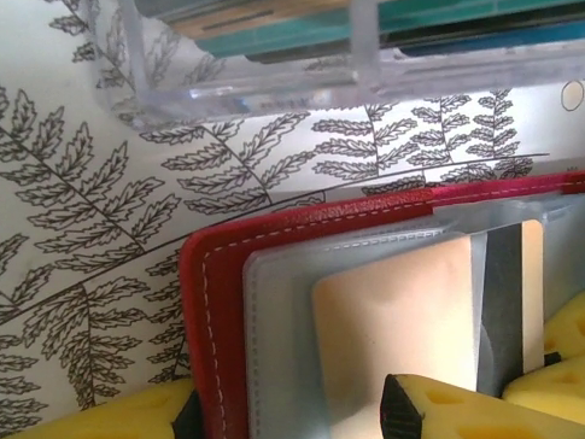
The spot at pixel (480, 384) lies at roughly 10.7 cm from the camera.
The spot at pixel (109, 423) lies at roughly 7.0 cm from the camera.
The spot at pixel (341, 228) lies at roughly 9.3 cm from the camera.
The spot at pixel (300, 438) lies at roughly 9.2 cm from the camera.
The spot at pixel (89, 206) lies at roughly 7.6 cm from the camera.
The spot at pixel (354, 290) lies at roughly 8.9 cm from the camera.
